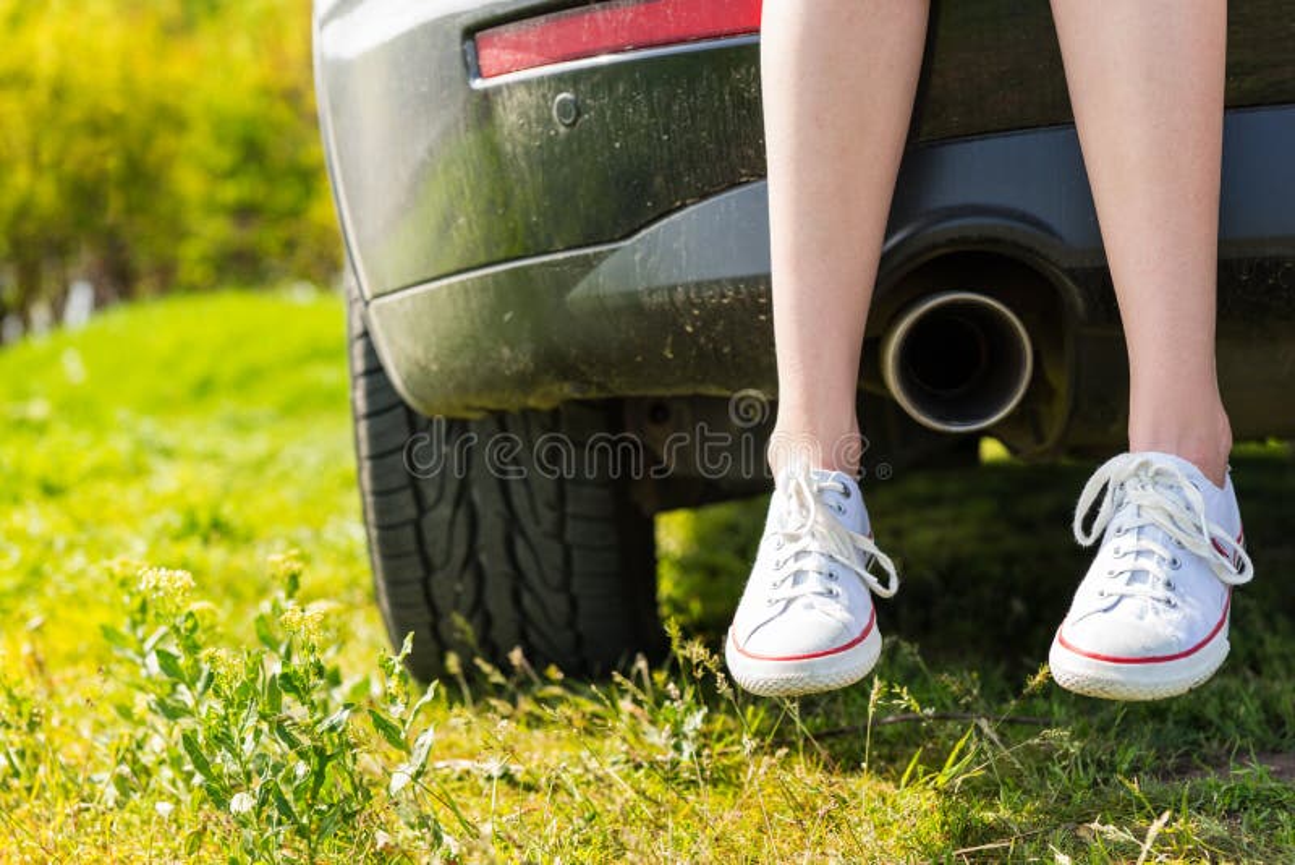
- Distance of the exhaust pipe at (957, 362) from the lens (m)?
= 1.283
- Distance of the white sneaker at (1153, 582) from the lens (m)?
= 1.113
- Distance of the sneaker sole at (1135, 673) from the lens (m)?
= 1.086
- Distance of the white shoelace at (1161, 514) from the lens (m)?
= 1.127
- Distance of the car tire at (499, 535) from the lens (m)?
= 1.442
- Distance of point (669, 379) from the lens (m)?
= 1.270
